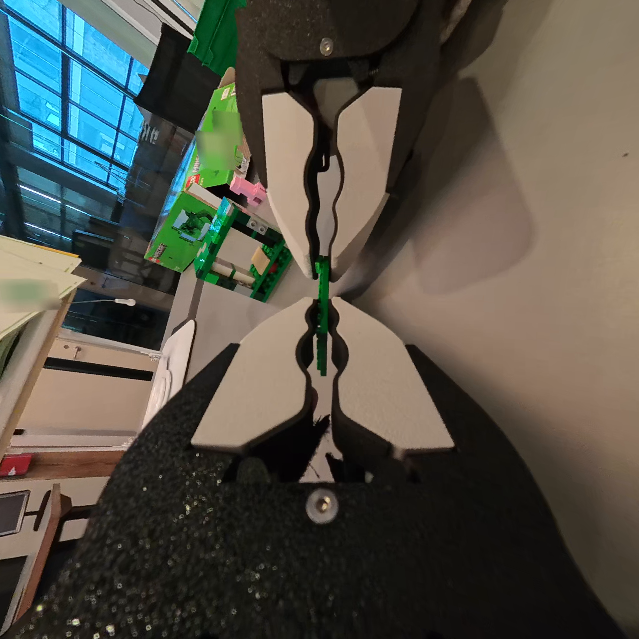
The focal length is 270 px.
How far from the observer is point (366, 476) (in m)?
0.126

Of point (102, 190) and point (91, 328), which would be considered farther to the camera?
point (102, 190)

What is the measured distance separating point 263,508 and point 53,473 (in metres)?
2.549

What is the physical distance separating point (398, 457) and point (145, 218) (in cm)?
437.3

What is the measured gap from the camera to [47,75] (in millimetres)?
3519

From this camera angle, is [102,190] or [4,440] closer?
[4,440]

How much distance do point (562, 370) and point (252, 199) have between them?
1.142 feet

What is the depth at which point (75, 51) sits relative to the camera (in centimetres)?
334.5

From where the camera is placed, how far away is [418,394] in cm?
7.7

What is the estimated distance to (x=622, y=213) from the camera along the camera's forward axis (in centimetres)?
8.6

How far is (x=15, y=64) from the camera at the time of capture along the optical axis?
11.110 feet

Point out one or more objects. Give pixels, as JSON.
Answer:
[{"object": "thin green lego plate", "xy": [323, 294]}]

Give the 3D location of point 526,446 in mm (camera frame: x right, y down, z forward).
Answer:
(67, 41, 87)

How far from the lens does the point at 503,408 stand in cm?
9.4

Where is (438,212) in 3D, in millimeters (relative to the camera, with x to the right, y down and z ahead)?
(62, -55, 139)

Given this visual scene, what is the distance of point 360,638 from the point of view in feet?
0.119

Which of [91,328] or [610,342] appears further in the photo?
[91,328]
